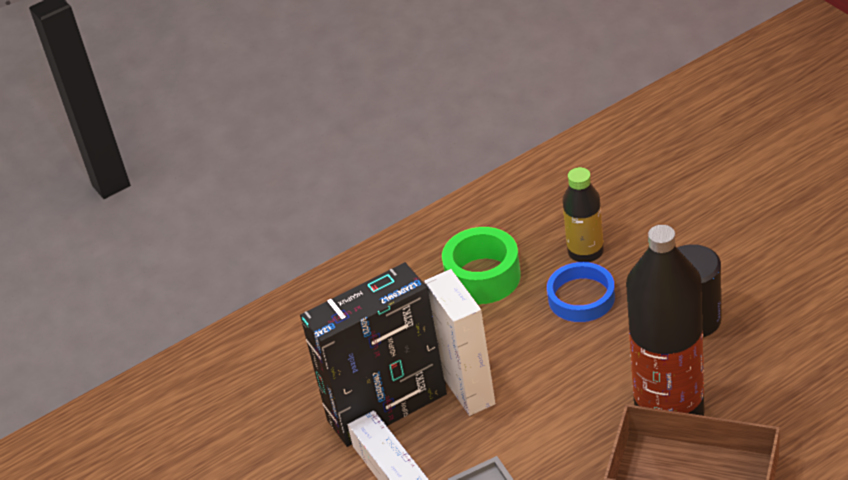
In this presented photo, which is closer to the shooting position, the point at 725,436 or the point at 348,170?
the point at 725,436

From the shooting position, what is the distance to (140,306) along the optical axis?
341.2cm

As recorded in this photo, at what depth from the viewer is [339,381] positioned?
2.057 m

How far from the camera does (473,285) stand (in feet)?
7.444

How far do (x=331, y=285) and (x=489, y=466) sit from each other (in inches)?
16.44

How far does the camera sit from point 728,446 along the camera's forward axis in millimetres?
2048

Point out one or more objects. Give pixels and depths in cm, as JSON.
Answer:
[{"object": "bottle", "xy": [582, 217], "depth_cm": 226.6}, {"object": "box", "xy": [375, 350], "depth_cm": 205.9}]

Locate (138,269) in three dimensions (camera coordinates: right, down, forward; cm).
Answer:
(-60.1, 6.2, 349.5)

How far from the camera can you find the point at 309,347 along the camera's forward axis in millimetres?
2070

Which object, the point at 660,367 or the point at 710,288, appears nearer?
the point at 660,367

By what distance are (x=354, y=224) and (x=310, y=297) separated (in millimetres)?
1170

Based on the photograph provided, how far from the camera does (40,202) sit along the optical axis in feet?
12.136

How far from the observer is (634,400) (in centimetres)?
208.6

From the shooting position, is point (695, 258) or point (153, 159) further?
point (153, 159)

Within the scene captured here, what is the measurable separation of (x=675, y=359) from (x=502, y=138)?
171.7 centimetres

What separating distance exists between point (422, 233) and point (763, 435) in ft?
2.053

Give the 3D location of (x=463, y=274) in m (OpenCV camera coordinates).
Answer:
(0.054, 0.047, 2.271)

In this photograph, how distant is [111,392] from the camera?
7.419 feet
